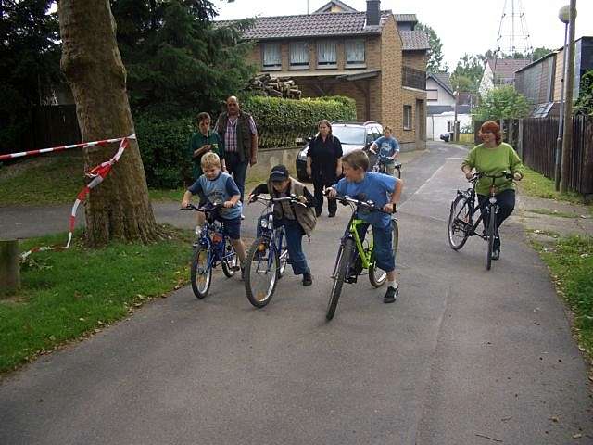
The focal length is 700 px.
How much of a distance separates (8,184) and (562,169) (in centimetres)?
1322

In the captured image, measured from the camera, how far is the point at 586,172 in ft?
52.0

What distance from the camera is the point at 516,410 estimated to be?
4.49m

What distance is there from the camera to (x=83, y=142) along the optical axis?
355 inches

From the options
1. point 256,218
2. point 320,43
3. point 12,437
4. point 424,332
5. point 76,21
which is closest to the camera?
point 12,437

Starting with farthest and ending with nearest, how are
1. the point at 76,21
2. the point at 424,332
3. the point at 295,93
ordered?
1. the point at 295,93
2. the point at 76,21
3. the point at 424,332

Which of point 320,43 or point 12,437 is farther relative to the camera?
point 320,43

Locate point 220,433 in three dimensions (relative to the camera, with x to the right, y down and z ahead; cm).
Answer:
(-45, 124, 415)

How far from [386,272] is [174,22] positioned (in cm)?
1073

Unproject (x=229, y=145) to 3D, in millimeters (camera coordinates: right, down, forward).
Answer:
(-1057, -1218, 11094)

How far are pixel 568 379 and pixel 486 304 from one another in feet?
6.97

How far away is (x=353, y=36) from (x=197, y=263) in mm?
32788

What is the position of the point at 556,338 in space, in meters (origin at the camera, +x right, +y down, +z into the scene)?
(2.22, 1.00, 6.03)

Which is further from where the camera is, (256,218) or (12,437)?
(256,218)

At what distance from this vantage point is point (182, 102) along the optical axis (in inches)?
670

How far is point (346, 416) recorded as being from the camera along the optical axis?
4.38 meters

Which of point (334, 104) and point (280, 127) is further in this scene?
point (334, 104)

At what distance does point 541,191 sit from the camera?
18.0 metres

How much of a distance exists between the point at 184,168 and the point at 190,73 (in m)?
2.18

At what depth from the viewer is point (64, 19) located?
29.0ft

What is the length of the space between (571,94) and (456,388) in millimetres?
13900

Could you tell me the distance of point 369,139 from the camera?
21219 mm

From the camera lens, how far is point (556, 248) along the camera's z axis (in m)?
10.5
